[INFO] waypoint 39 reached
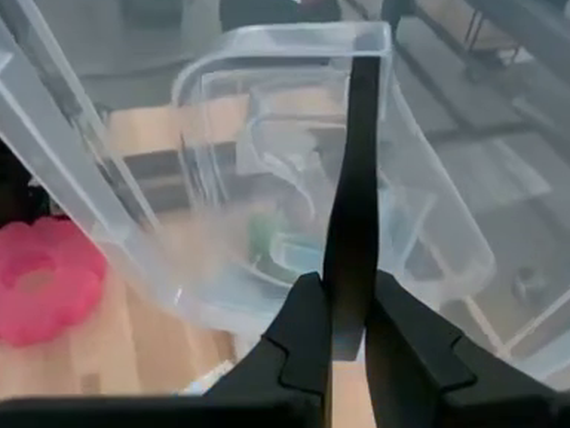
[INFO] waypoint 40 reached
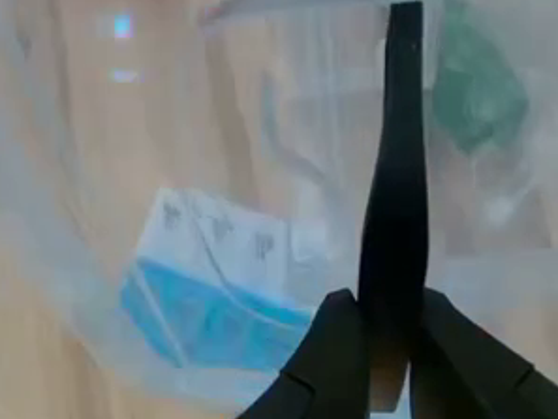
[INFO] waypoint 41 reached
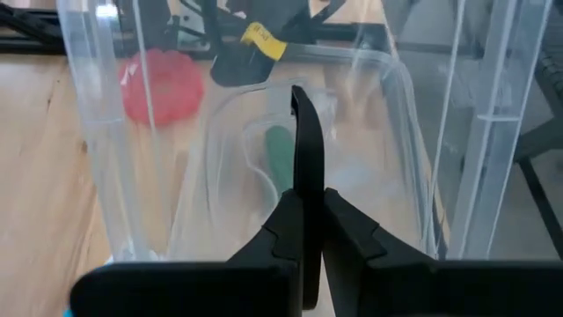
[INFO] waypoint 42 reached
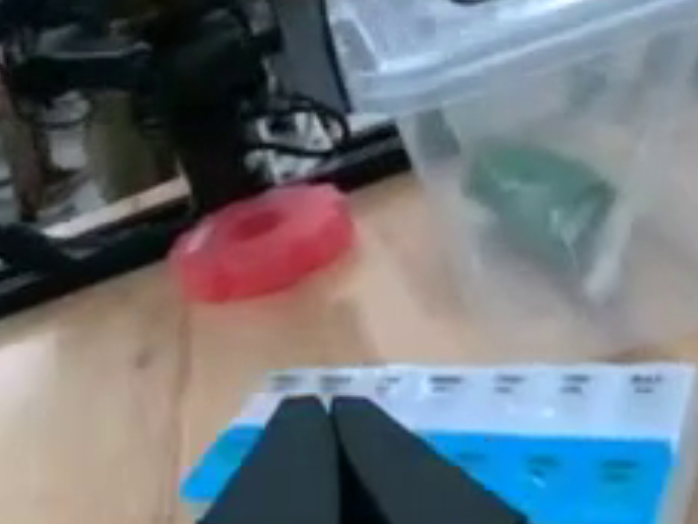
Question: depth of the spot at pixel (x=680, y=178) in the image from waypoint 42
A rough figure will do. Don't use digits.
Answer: Four hundred twenty-two millimetres

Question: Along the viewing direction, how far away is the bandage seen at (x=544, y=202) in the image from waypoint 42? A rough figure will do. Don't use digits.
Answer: Four hundred twenty-eight millimetres

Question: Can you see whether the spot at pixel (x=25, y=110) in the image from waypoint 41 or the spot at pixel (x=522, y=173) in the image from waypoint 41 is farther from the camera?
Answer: The spot at pixel (x=522, y=173) in the image from waypoint 41

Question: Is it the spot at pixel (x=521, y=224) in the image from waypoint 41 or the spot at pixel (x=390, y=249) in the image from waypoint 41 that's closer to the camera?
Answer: The spot at pixel (x=390, y=249) in the image from waypoint 41

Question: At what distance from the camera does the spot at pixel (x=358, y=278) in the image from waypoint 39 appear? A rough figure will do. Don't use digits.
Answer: Ninety-six millimetres

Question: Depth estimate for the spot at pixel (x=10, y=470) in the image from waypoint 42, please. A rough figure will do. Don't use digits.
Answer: Five hundred twenty-five millimetres

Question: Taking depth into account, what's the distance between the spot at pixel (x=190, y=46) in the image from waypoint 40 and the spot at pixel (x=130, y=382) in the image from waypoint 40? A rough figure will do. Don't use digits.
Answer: Two hundred eighteen millimetres

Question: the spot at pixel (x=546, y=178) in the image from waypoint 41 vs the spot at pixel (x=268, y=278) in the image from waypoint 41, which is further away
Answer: The spot at pixel (x=546, y=178) in the image from waypoint 41

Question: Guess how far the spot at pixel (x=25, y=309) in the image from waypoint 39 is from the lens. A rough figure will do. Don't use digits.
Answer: Four hundred two millimetres

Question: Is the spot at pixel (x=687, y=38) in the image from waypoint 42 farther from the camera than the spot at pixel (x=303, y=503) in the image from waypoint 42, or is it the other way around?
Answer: The spot at pixel (x=687, y=38) in the image from waypoint 42

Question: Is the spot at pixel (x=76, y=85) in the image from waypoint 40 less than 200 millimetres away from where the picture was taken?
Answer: No

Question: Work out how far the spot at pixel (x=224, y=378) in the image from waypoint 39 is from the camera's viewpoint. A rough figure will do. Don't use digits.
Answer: Sixty-two millimetres

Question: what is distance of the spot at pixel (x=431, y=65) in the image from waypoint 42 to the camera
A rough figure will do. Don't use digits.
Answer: Three hundred seventy-seven millimetres

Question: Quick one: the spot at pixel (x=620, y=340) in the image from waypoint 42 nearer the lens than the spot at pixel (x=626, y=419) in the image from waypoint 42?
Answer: No

